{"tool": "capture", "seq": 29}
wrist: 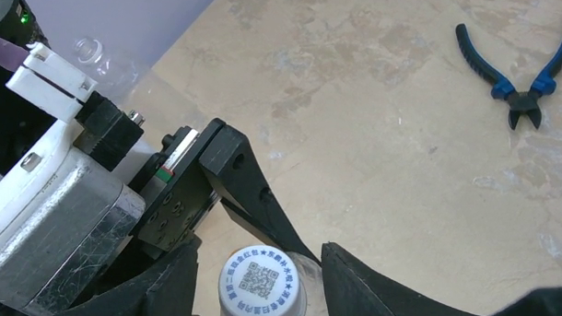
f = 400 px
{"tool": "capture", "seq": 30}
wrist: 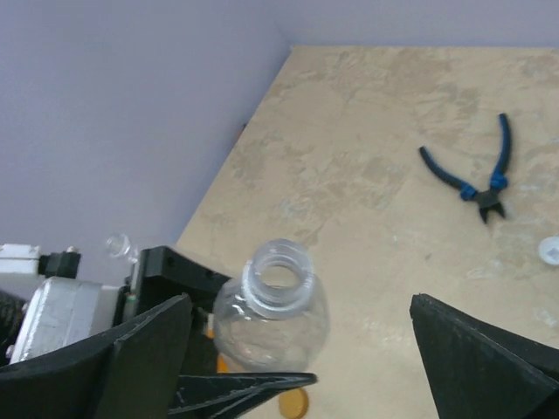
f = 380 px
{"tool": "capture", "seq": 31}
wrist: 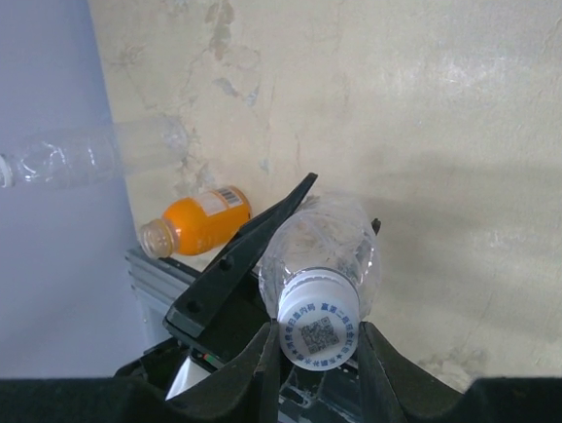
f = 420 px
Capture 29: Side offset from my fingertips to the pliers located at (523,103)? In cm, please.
Right 26.7 centimeters

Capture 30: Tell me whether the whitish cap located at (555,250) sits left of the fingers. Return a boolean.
False

